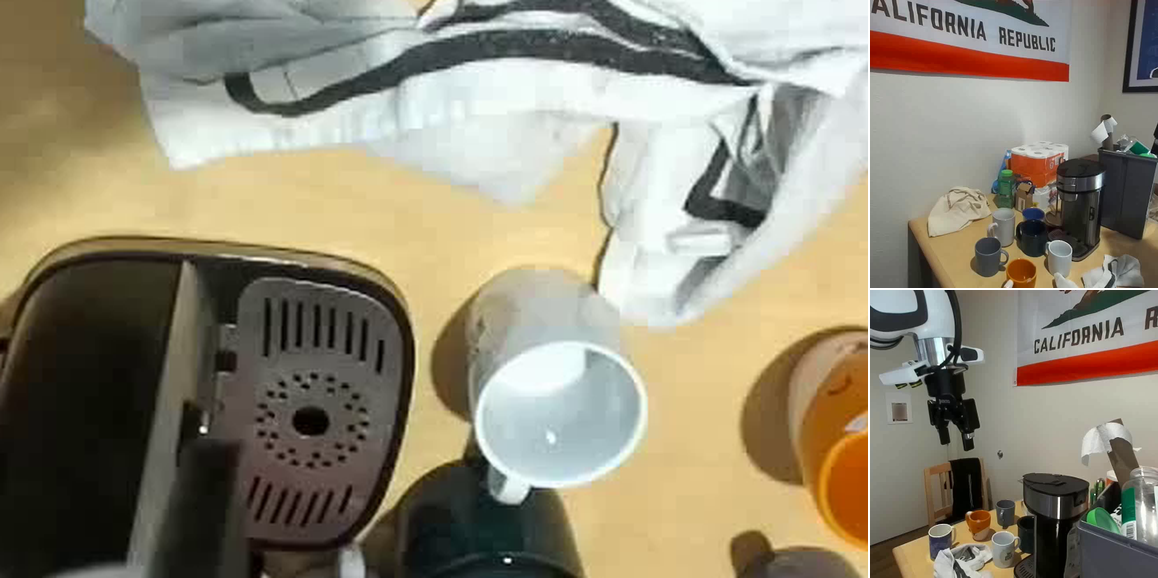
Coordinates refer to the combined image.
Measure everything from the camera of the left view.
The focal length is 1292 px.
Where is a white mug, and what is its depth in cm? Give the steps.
Pixel: (555, 393)
Endpoints: (532, 267), (571, 486)
Apparent span = √((571 − 532)² + (486 − 267)²) = 222 px
Real span ≈ 10.5 cm
Distance from the camera = focal length × real span / apparent span = 1292 × 10.5 / 222 = 61.1 cm
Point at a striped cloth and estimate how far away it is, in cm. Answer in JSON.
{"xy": [489, 67], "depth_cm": 53.3}
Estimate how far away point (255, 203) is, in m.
0.604
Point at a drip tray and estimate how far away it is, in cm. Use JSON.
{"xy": [314, 401], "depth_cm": 62.5}
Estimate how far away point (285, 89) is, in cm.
55.5
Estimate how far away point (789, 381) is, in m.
0.662
